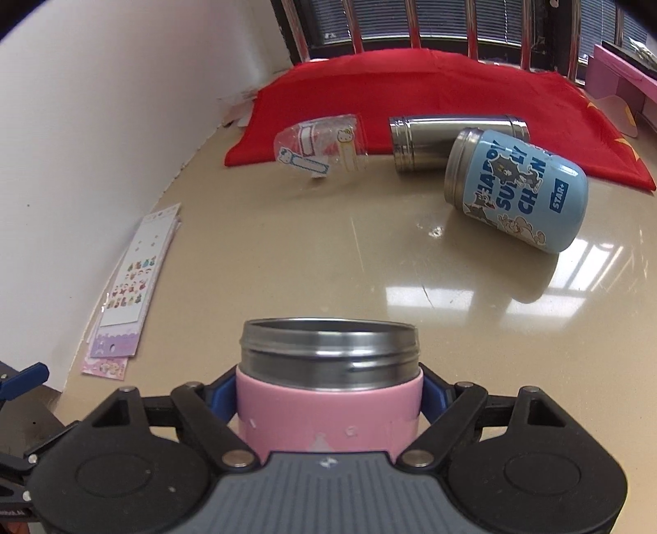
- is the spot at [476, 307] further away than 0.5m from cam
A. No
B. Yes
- A
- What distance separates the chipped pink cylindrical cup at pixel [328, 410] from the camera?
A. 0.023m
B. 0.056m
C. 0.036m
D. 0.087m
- D
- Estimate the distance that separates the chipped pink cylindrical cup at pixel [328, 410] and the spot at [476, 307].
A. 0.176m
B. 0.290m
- A
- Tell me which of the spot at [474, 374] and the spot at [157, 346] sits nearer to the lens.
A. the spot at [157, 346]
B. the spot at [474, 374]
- B
